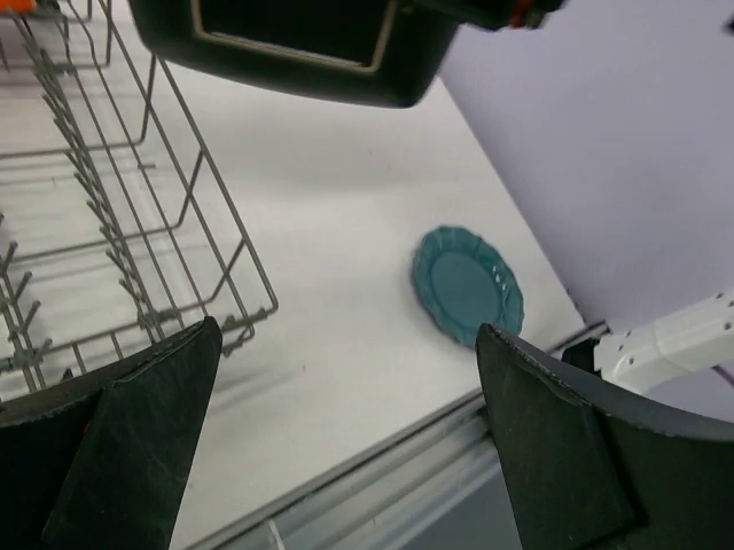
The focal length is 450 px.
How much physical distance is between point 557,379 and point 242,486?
1.335ft

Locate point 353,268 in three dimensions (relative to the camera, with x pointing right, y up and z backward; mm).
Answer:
(-16, 13, -606)

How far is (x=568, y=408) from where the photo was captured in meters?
0.082

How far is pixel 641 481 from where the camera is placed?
6.0cm

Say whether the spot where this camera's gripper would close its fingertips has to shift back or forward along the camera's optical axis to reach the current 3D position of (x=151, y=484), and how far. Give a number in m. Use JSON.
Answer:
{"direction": "back", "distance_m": 0.046}

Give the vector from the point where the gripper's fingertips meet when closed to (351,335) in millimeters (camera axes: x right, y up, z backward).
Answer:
(-11, -53, -408)

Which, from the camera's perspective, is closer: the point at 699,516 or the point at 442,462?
the point at 699,516

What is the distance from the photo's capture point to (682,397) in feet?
2.488

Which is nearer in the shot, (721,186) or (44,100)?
(44,100)

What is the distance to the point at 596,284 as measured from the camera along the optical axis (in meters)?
0.828

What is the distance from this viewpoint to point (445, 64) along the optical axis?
0.982 metres

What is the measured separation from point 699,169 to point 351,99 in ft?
2.091

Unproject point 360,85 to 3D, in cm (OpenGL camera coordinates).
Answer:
(-0.3, 11.9, -27.6)

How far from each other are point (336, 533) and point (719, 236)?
0.683 m

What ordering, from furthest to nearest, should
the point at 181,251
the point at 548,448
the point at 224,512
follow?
1. the point at 181,251
2. the point at 224,512
3. the point at 548,448

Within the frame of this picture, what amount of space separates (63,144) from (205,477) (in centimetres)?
38.0

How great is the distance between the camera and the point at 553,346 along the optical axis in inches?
29.14

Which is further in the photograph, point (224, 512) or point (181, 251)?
point (181, 251)

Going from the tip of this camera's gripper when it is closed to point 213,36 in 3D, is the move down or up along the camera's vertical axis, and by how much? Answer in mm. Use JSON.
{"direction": "up", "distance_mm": 153}

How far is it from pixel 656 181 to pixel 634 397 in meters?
0.777

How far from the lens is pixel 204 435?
1.404 feet

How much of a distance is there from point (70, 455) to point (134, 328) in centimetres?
39.9

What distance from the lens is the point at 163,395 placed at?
0.109 m

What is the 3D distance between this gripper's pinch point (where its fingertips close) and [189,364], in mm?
50

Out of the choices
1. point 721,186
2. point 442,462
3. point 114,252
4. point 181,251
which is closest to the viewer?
point 114,252

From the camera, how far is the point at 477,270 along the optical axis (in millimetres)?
714

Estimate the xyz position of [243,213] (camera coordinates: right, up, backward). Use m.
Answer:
(-0.152, 0.080, -0.560)
